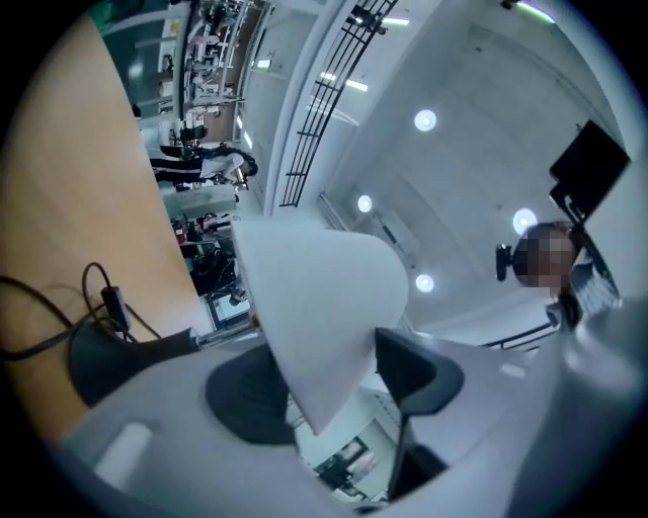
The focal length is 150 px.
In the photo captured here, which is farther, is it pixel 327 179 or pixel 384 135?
pixel 327 179

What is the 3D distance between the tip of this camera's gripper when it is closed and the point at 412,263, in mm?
4860

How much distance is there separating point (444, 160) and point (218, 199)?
6.02m

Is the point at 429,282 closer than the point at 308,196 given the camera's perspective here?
Yes

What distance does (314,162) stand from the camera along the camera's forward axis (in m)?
4.06

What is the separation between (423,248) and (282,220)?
4.34m

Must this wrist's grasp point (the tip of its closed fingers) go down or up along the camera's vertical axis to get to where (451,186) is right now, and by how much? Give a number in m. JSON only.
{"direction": "up", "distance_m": 1.832}

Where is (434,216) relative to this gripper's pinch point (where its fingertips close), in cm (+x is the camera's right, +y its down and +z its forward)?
(277.7, -116.5, 340.0)

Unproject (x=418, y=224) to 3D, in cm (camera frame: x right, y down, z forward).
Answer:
(250.2, -95.1, 389.6)

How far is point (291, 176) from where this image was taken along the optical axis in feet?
13.31

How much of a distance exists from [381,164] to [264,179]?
3.50m

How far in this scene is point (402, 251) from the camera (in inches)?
161.61

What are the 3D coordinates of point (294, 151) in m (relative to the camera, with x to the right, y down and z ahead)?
(-0.932, -2.783, 3.444)

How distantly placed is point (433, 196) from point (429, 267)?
1.97m

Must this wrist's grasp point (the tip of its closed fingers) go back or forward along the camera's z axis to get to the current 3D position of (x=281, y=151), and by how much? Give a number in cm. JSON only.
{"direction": "forward", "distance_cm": 298.8}

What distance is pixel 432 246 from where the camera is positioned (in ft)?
12.25

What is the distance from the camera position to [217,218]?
3422 millimetres

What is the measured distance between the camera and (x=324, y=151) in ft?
12.76

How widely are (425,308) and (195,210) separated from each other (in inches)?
280.57

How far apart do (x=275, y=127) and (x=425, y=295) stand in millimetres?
5859

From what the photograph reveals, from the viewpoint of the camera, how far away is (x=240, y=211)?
160.39 inches

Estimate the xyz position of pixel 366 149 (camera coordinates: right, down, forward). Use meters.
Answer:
(1.117, -3.372, 4.073)

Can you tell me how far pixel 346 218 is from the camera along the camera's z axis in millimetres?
5484

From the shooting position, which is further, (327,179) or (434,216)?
(327,179)

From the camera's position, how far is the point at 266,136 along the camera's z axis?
2942 mm
